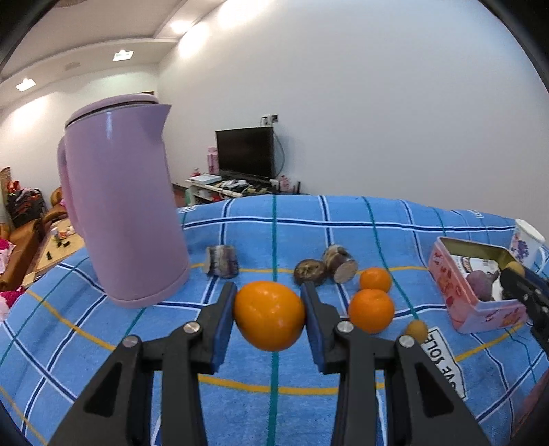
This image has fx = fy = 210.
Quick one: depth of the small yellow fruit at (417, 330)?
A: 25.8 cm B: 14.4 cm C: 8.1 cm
B
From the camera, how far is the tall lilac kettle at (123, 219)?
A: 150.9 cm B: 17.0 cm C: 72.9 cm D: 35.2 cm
B
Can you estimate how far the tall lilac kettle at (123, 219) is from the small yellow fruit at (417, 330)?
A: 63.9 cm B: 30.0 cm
B
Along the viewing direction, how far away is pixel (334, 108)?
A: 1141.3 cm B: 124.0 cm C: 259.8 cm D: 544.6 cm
B
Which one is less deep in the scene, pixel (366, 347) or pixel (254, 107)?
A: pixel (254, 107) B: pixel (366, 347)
B
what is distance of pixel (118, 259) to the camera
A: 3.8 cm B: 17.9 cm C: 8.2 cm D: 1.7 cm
B
